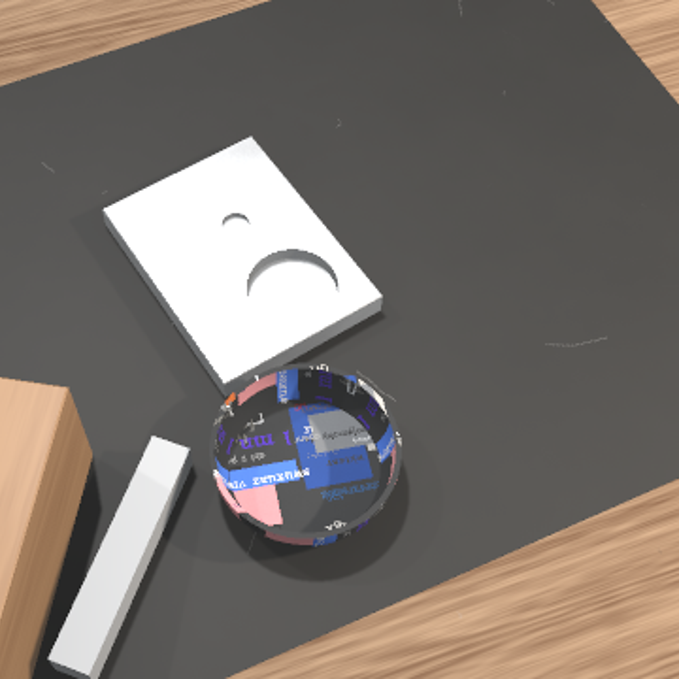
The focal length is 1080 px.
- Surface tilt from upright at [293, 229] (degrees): 90 degrees
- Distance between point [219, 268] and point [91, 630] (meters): 0.18m
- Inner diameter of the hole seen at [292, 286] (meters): 0.04m
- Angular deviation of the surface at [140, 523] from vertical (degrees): 90 degrees
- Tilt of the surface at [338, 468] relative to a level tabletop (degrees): 0 degrees
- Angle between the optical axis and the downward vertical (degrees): 31 degrees
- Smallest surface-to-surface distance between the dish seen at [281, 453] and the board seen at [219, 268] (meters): 0.01m
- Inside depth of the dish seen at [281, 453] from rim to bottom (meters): 0.02m
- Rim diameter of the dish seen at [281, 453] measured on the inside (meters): 0.08m
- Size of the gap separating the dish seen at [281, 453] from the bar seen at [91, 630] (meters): 0.01m
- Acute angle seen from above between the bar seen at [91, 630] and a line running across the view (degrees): 71 degrees
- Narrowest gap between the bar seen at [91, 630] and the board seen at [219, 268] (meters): 0.04m
